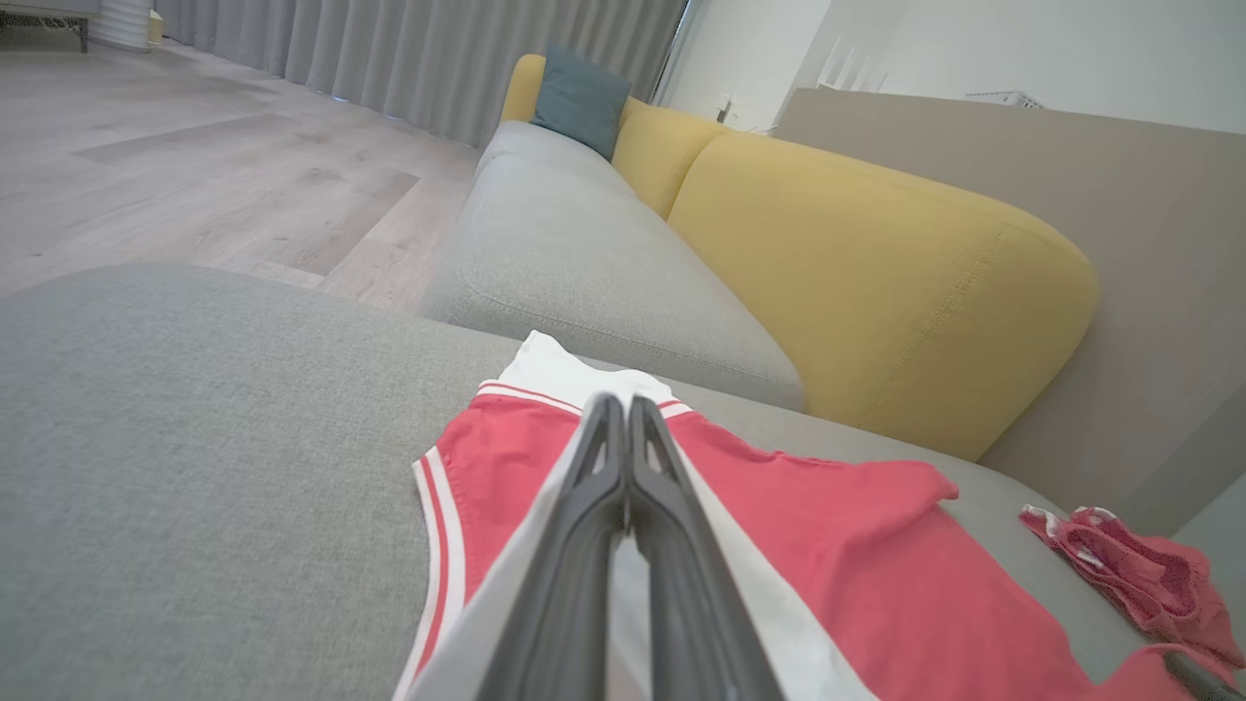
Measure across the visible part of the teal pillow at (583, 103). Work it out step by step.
Real size ≈ 43.3 cm
Edges: (541, 83), (618, 120)
Size in pixels = √((618 − 541)² + (120 − 83)²) = 85 px
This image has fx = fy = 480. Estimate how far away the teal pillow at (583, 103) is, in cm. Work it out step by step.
Distance = focal length × real size ÷ size in pixels = 480 × 43.3 ÷ 85 = 244.5 cm
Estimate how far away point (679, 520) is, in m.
0.072
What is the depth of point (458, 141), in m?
3.271
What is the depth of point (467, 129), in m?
3.245
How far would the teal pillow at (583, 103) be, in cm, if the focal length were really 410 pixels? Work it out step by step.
Distance = focal length × real size ÷ size in pixels = 410 × 43.3 ÷ 85 = 208.9 cm
